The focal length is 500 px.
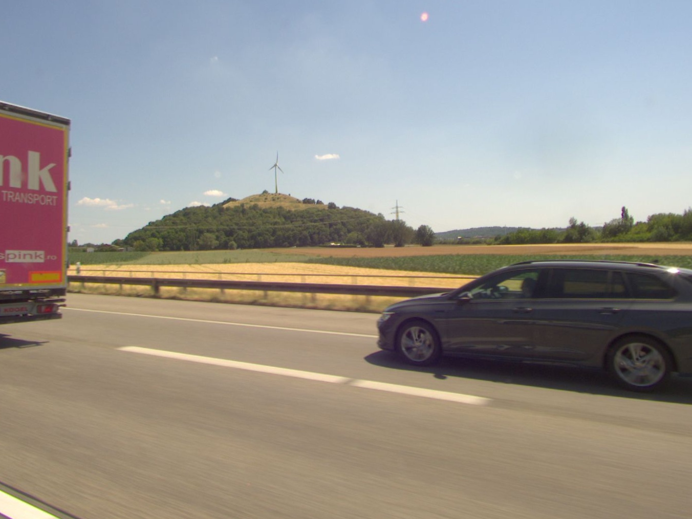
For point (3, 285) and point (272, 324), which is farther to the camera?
point (272, 324)

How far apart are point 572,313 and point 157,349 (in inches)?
248

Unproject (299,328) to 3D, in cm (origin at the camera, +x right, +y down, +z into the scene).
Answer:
(-102, 145, 1099)

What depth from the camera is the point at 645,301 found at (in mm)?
5903

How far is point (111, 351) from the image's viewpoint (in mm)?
8070

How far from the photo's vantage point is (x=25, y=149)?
7681 mm

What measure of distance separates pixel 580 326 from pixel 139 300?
1562cm

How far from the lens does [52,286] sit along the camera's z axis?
26.1 ft

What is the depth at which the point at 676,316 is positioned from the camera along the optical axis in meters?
5.65

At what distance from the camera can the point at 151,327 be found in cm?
1084

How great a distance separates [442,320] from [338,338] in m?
3.04

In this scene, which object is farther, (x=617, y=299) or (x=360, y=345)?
(x=360, y=345)

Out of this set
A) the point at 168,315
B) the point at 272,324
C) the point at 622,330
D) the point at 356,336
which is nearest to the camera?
the point at 622,330

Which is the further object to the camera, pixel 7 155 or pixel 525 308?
pixel 7 155

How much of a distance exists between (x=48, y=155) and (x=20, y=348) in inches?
122

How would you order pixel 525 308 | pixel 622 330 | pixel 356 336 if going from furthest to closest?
pixel 356 336
pixel 525 308
pixel 622 330

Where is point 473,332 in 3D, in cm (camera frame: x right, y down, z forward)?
(169, 93, 675)

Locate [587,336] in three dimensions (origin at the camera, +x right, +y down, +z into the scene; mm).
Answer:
(2839, 867, 6027)

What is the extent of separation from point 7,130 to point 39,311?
2764 millimetres

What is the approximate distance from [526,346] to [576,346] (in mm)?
568

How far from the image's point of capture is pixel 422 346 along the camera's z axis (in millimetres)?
8851

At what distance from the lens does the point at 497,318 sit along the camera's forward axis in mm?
6575

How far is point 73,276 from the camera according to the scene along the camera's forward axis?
8.28m
